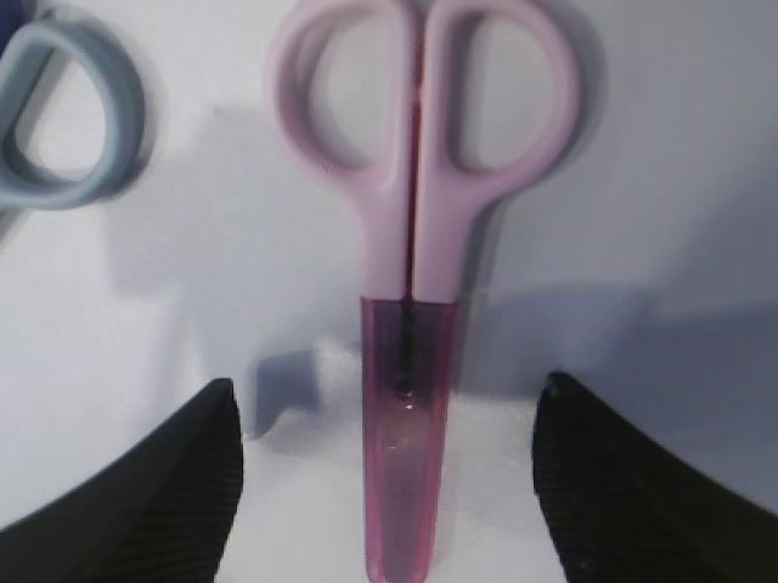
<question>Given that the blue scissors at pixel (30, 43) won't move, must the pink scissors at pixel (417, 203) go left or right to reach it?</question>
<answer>Left</answer>
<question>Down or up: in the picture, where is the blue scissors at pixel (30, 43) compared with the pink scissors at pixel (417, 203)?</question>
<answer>Up</answer>
